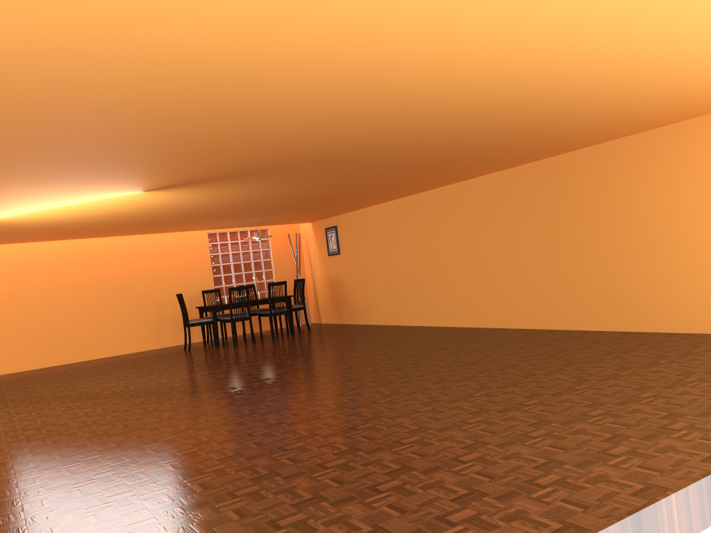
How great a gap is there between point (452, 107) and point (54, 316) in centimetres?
717

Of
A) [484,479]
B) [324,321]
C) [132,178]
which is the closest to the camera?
[484,479]

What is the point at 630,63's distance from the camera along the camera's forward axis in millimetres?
3100

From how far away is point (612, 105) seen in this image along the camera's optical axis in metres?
4.02

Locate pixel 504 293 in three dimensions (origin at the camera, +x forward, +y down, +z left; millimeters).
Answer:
(6775, 302, -1639)

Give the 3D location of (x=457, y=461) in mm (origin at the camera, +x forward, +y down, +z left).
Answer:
(2572, 817, -425)

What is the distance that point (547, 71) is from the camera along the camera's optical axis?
10.1 feet

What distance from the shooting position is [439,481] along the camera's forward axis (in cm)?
236

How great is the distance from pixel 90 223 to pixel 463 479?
19.1ft

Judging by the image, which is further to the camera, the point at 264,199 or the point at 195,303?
the point at 195,303

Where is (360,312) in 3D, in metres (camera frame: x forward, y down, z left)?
(9.35, 0.70, -0.08)

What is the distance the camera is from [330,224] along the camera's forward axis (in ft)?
32.4

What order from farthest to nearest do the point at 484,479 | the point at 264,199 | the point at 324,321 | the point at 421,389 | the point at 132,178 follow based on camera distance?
1. the point at 324,321
2. the point at 264,199
3. the point at 132,178
4. the point at 421,389
5. the point at 484,479

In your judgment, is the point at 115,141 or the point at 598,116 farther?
the point at 598,116

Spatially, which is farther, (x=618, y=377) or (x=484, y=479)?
(x=618, y=377)

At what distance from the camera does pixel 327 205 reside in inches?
317

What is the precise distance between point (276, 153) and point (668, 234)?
3303mm

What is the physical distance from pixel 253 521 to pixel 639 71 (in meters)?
2.91

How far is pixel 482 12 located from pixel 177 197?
13.6ft

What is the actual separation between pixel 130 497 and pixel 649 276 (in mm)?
4489

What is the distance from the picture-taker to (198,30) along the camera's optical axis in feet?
6.83

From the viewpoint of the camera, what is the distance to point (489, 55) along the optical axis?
8.90ft

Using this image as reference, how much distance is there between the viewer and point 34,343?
8503 millimetres
